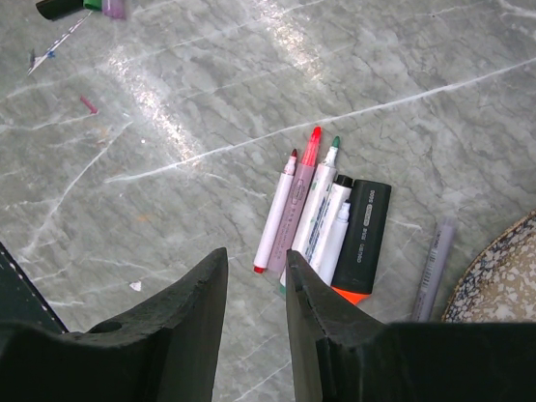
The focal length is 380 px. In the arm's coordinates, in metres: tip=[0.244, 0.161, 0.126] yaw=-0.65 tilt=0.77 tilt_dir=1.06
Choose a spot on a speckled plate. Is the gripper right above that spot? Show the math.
Speckled plate: pixel (517, 281)
Going straight down, the gripper lands at: (284, 220)
Offset right in the image ≈ 0.149 m
Offset up in the image ≈ -0.037 m
Image right, in the arm's axes = (cos(yaw), sin(yaw)) = (cos(-0.65), sin(-0.65)) = (0.796, -0.605)
Image up, in the arm's axes = (-sin(yaw), cos(yaw)) = (0.605, 0.796)
Move = offset right * image right + offset up * image up = 0.149 * (0.796, -0.605) + (-0.037) * (0.605, 0.796) = (0.096, -0.120) m
Target = tip + move = (0.244, 0.161) + (0.096, -0.120) = (0.340, 0.041) m
Length of the move = sqrt(0.096^2 + (-0.120)^2) = 0.154 m
Lined up (within 0.02 m)? 0.154 >= 0.02, so no
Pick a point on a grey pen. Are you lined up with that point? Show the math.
Grey pen: pixel (446, 228)
Going straight down, the gripper lands at: (284, 220)
Offset right in the image ≈ 0.104 m
Offset up in the image ≈ -0.003 m
Image right, in the arm's axes = (cos(yaw), sin(yaw)) = (cos(-0.65), sin(-0.65)) = (0.796, -0.605)
Image up, in the arm's axes = (-sin(yaw), cos(yaw)) = (0.605, 0.796)
Move = offset right * image right + offset up * image up = 0.104 * (0.796, -0.605) + (-0.003) * (0.605, 0.796) = (0.081, -0.065) m
Target = tip + move = (0.244, 0.161) + (0.081, -0.065) = (0.325, 0.096) m
Length of the move = sqrt(0.081^2 + (-0.065)^2) = 0.104 m
Lined up (within 0.02 m)? 0.104 >= 0.02, so no
